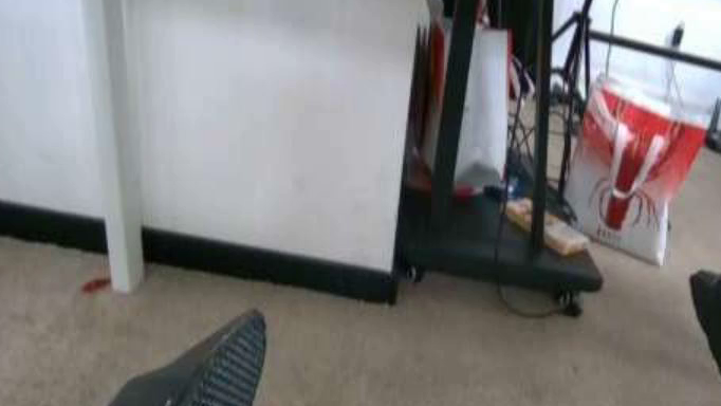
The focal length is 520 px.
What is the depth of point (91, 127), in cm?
81.4
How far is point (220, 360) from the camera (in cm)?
9.0
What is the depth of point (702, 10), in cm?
274.4
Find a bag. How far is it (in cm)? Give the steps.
Pixel: (638, 149)
Opposite edges: (575, 152), (678, 186)
Span in the image = sqrt((678 - 575)^2 + (186 - 152)^2) = 108 px
Actual span: about 25.6 cm
Depth = focal length * actual span / span in the image = 520 * 25.6 / 108 = 123.3 cm
